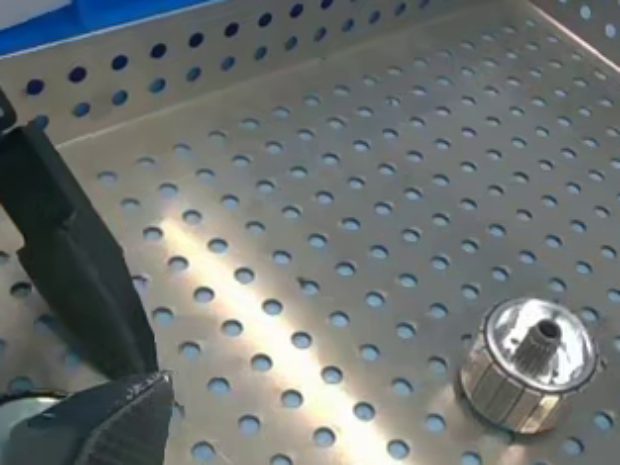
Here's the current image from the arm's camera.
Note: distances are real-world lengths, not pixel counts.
> Find the distance between point (381,258) and point (613,414). Tell me briefly.
0.095m
> Find the distance between point (416,376) and point (474,16). Tell me briefly.
0.218m
> Find the distance between point (214,198) and point (222,428). Tell me briefly.
0.092m
> Point (222,428) is how far from the camera? Tell me briefly.
Somewhere near 0.221m.
> What distance is point (474,16) from the camera at? Answer in a sentence.
Point (474,16) sits about 0.395m away.
> Guess how far point (613,414) is from the lens. Tell me briefly.
Somewhere near 0.252m.
> what depth is point (294,127) at
Tell me briefly.
Close to 0.317m.
> How far off is point (214,198) from whoever took this picture? Answer in a sentence.
I'd say 0.283m.
